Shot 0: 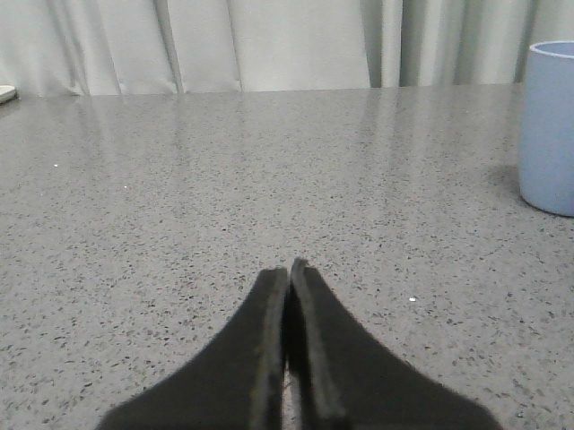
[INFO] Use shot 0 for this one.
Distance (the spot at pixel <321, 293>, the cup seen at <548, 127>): 24.4 cm
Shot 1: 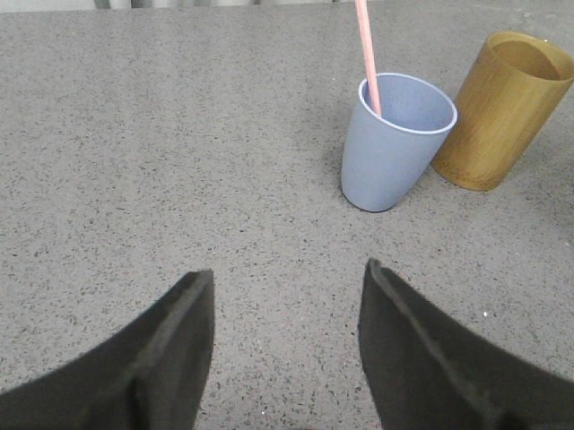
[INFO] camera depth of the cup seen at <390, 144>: 32.9 cm
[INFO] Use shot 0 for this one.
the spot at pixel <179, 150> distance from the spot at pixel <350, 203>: 20.2 cm
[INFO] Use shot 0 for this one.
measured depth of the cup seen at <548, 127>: 27.7 cm
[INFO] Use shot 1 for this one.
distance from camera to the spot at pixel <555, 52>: 39.5 cm
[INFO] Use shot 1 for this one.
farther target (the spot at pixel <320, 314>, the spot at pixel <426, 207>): the spot at pixel <426, 207>
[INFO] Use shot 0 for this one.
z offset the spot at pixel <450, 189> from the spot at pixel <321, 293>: 24.1 cm
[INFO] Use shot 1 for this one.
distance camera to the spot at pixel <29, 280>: 30.7 cm
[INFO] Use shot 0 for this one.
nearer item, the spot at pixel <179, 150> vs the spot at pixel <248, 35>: the spot at pixel <179, 150>
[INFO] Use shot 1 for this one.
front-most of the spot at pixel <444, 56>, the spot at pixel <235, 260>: the spot at pixel <235, 260>
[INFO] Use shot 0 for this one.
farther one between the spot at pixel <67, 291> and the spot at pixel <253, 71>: the spot at pixel <253, 71>
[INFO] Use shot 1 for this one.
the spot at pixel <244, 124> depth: 46.0 cm
